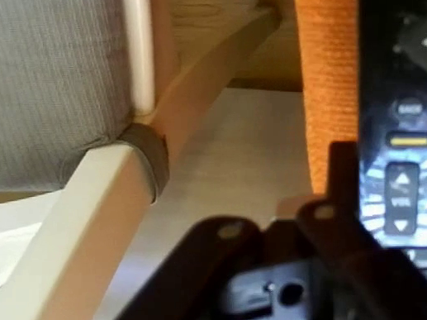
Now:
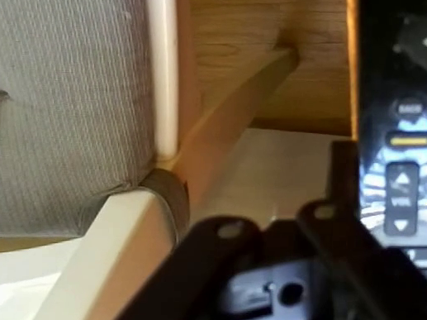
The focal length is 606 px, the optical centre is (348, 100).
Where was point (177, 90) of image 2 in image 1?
[151, 46]
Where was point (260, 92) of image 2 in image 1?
[240, 50]
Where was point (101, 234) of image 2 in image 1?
[80, 187]
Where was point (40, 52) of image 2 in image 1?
[11, 8]
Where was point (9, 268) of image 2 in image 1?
out of view
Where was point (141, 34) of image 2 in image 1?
out of view
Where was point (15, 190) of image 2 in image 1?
out of view
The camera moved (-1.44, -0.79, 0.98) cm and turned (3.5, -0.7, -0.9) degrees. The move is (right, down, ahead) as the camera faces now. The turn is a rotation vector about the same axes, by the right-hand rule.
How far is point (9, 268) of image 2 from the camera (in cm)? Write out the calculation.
In image 1: out of view, so can't triangulate
Depth by eye ≈ 38.9 cm
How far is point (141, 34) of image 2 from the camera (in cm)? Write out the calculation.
In image 1: out of view, so can't triangulate
Depth by eye ≈ 38.4 cm
